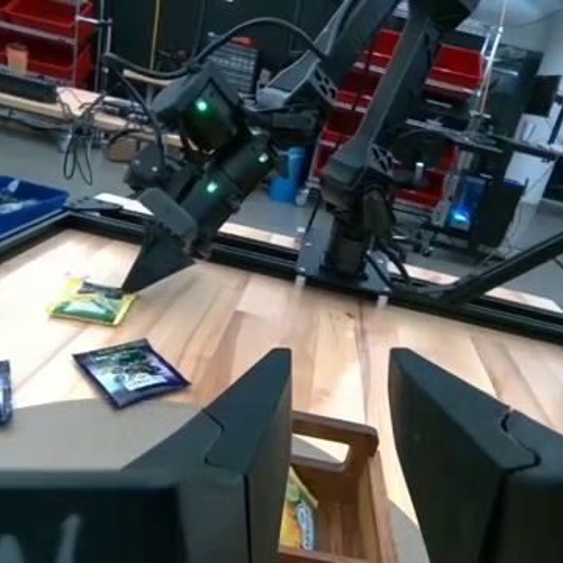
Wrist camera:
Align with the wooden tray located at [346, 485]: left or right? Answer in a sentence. Aligning the TCP with the wooden tray located at [346, 485] requires a shift to the right.
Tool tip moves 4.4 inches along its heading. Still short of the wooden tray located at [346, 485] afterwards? yes
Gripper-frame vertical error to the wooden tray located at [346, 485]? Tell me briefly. You'd move 6.3 inches down.
